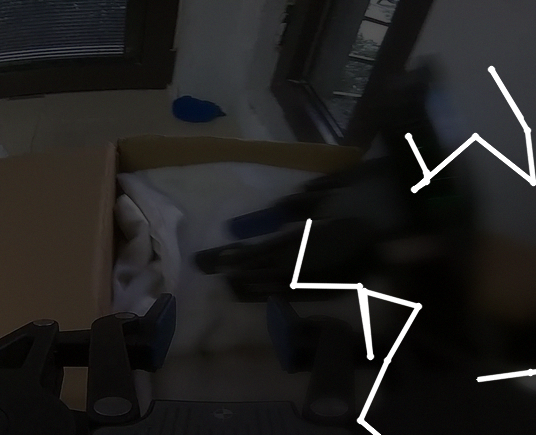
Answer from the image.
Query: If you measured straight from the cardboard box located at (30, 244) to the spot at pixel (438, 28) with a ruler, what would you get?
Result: 16.7 inches
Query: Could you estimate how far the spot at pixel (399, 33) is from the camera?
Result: 15.5 inches
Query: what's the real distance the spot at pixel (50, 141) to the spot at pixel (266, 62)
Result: 20.3 inches
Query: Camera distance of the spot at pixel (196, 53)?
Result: 32.6 inches
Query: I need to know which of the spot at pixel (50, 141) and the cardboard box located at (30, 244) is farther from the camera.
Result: The spot at pixel (50, 141)
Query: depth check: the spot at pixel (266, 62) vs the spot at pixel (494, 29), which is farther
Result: The spot at pixel (266, 62)
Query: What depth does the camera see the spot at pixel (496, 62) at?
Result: 10.5 inches
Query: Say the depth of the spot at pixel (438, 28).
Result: 12.7 inches
